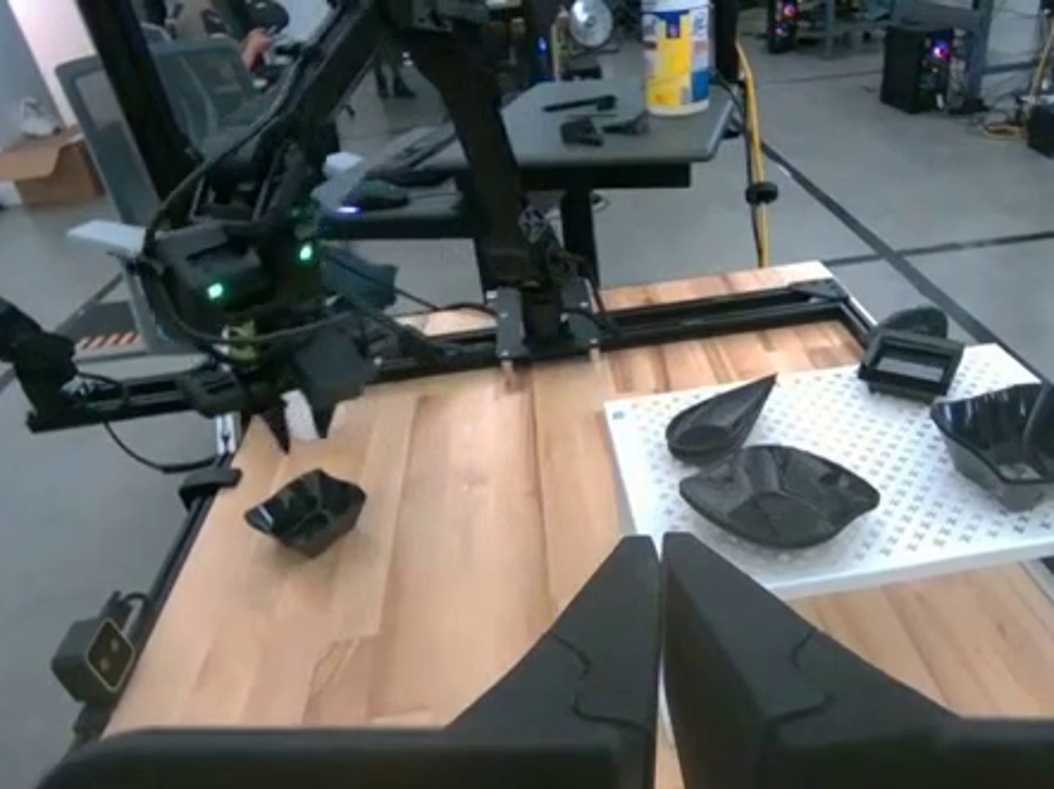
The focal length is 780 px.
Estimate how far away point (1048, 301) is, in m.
2.63
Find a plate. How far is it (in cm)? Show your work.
Position in the image: (304, 511)
Edges: (275, 537), (352, 485)
Apparent span = sqrt((352 - 275)^2 + (537 - 485)^2) = 93 px
True span: about 7.9 cm
Depth = focal length * true span / apparent span = 780 * 7.9 / 93 = 66.3 cm
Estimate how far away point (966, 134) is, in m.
4.28
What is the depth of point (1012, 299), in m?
2.67
